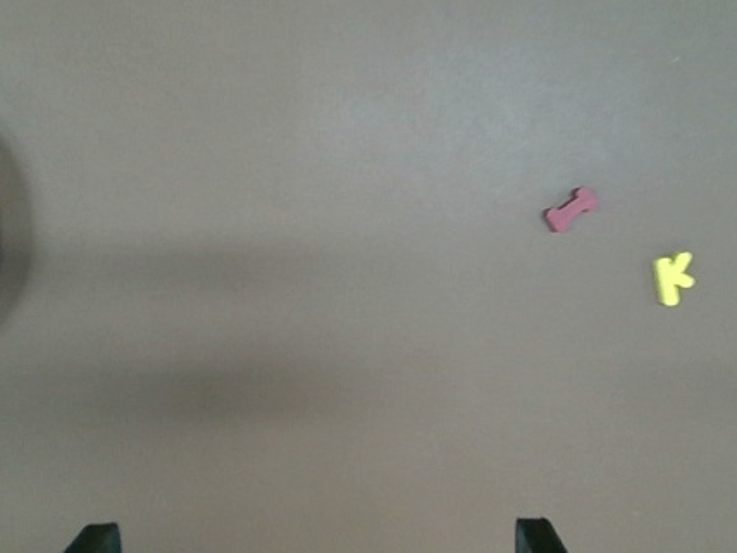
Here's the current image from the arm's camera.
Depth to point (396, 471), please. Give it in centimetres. 46.0 cm
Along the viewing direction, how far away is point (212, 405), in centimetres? 45.1 cm
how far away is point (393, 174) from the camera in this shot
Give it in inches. 17.0 in
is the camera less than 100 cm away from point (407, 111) yes
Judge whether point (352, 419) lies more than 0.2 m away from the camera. yes
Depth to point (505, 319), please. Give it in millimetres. 447 mm
